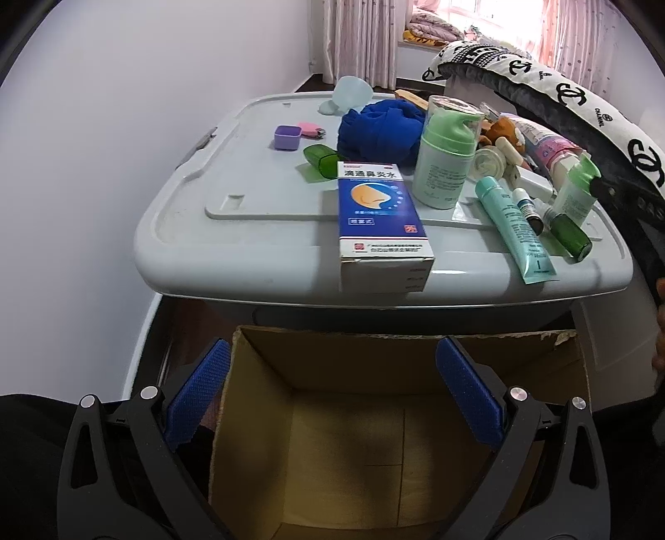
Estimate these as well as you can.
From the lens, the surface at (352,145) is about 25 centimeters away.
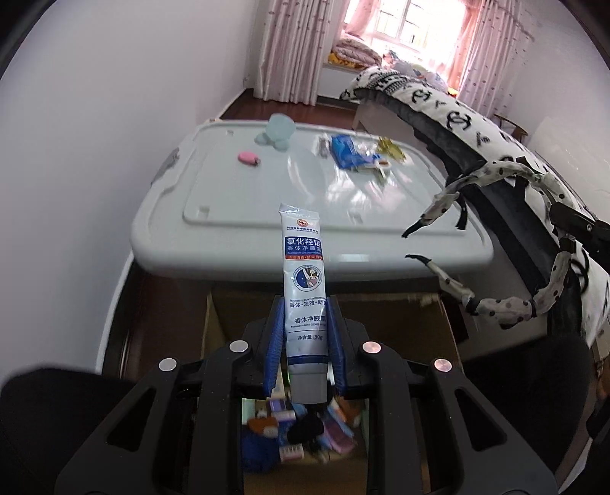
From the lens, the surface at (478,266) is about 35 centimeters away.
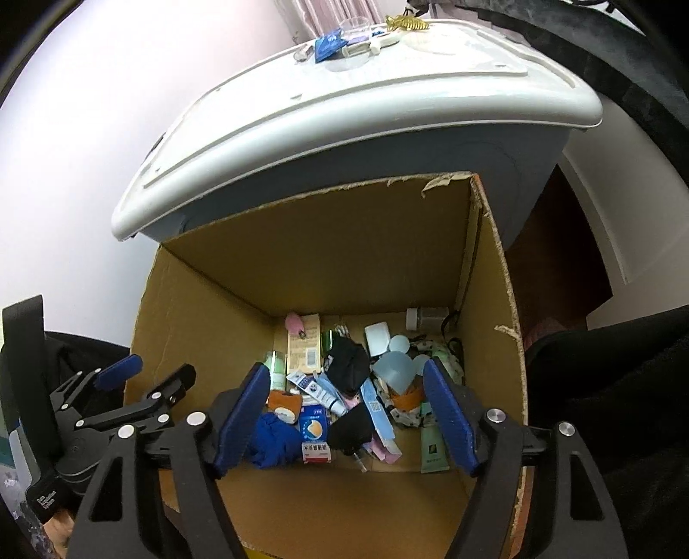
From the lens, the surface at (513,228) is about 34 centimeters away.
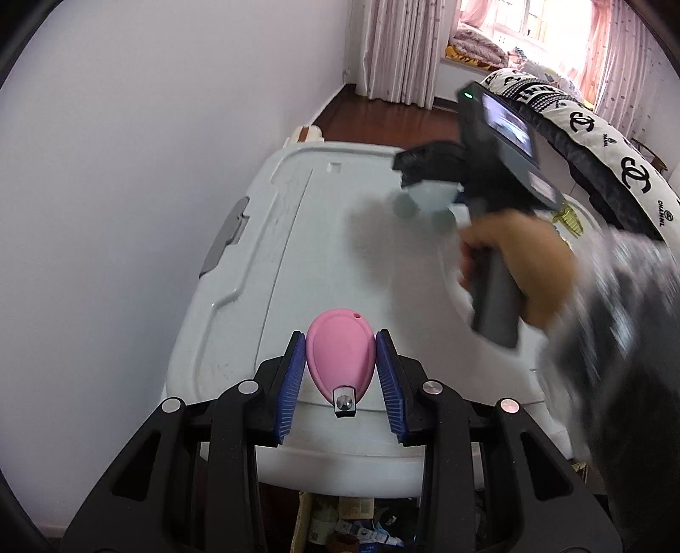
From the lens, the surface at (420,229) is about 29 centimeters away.
